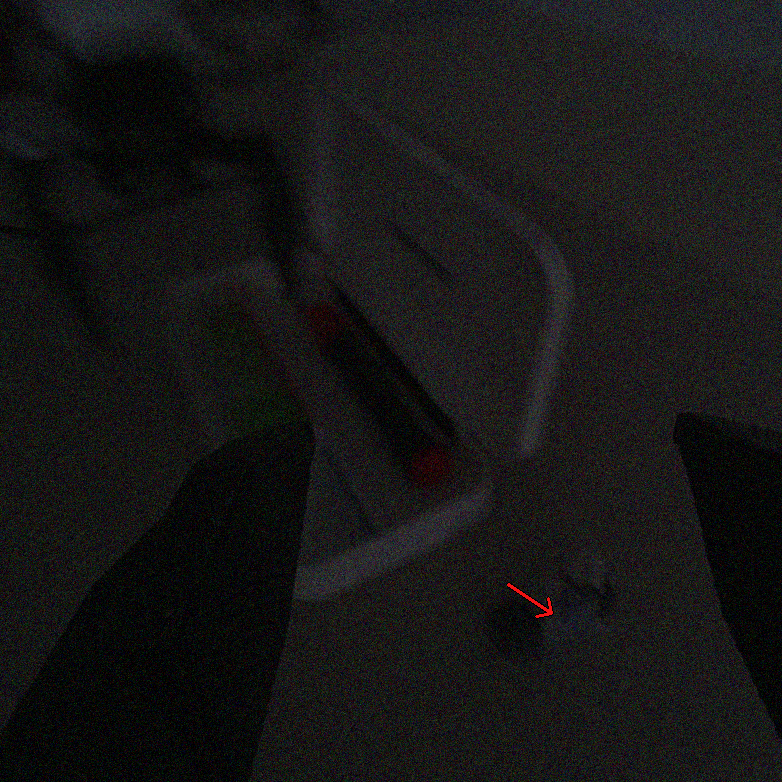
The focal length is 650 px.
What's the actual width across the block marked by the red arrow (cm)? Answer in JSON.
{"estimate_cm": 2.1}
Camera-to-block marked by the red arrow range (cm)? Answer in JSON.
{"estimate_cm": 19.0}
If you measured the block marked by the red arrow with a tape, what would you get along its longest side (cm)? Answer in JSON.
{"estimate_cm": 4.0}
